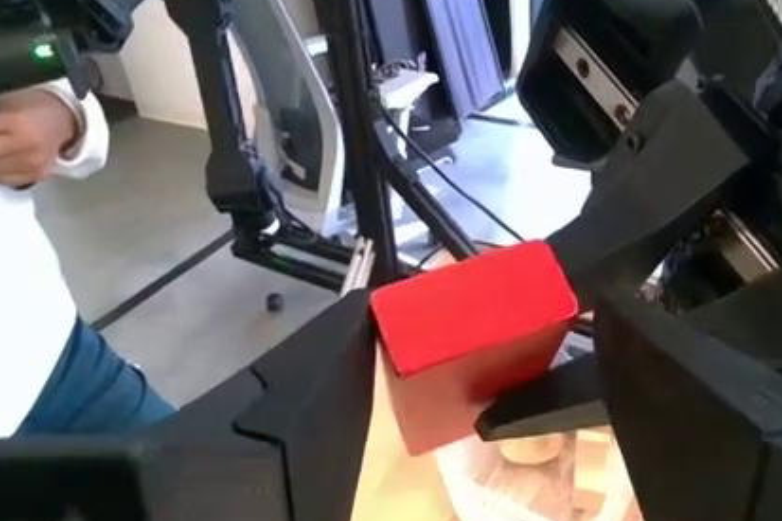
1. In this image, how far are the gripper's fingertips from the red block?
The gap is 0.5 in.
